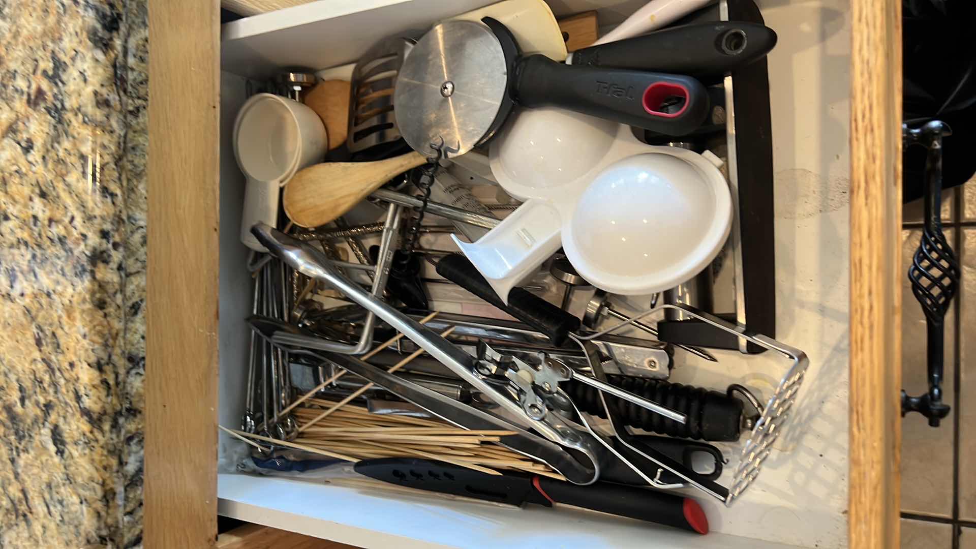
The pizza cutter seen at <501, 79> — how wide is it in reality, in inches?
2.6

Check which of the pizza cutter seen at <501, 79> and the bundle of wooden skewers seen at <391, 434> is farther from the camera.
bundle of wooden skewers

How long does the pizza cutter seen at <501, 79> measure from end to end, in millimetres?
190

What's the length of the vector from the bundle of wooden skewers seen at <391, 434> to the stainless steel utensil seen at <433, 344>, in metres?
0.091

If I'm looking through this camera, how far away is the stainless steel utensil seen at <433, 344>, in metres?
0.481

